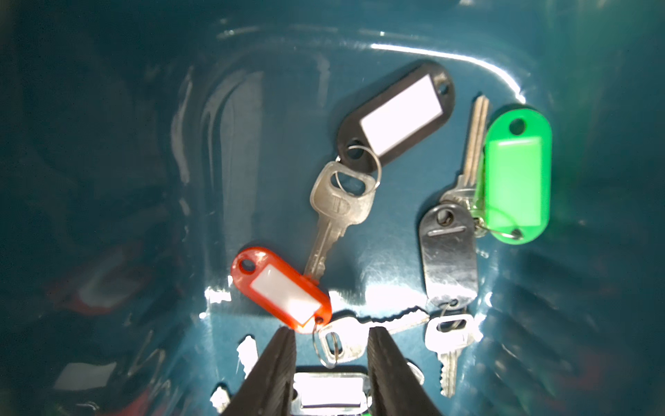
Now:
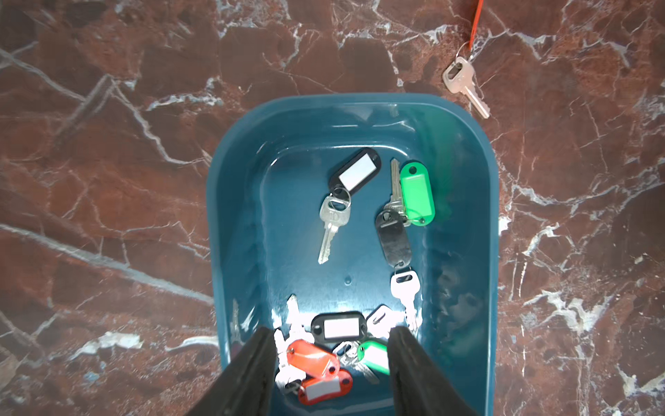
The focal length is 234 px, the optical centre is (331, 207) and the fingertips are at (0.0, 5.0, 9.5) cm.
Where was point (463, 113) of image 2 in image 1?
out of view
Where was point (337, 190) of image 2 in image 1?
[354, 152]
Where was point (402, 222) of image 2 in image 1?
[473, 229]
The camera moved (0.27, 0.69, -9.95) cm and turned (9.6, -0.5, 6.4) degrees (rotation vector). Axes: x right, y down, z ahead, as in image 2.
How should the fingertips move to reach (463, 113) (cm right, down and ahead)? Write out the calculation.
Match in image 1: out of view, so can't triangulate
Estimated depth: about 13.1 cm
Right of the camera: about 7.5 cm
Down from the camera: about -4.9 cm
Offset = (right, down, depth) - fingertips = (7.5, -4.9, 13.1) - (0.0, 5.0, 9.5) = (7.5, -9.9, 3.6) cm
Between the fingers? no
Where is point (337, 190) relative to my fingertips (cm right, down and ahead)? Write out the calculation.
Match in image 1: (354, 152)
Lens distortion: small
Without the rotation = (354, 152) rotated by (-9.6, 0.5, -6.4) degrees = (351, 190)
Shift in x = 351 - 337 = 14 px
Pixels from centre = 351 - 331 = 20 px
Depth = (focal length * move right - pixels from centre * move ahead) / shift = (234 * 0.27 - 20 * (-9.95)) / 14 = (63.18 - (-199)) / 14 = 262.18 / 14 = 18.7 cm
Right of the camera: about 0.5 cm
Down from the camera: about -1.2 cm
Offset = (right, down, depth) - fingertips = (0.5, -1.2, 18.7) - (0.0, 5.0, 9.5) = (0.5, -6.2, 9.2) cm
Between the fingers? no
